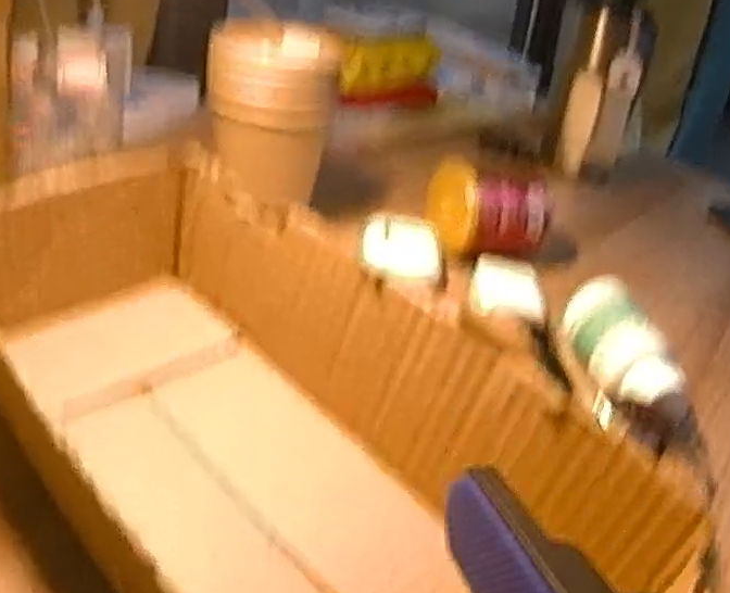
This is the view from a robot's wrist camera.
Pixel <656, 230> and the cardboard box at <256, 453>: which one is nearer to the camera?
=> The cardboard box at <256, 453>
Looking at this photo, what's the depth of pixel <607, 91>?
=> Around 51.0 cm
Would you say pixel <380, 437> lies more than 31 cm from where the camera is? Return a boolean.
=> False
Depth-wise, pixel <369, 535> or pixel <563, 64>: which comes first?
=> Pixel <369, 535>
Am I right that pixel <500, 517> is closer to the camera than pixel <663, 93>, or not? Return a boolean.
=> True
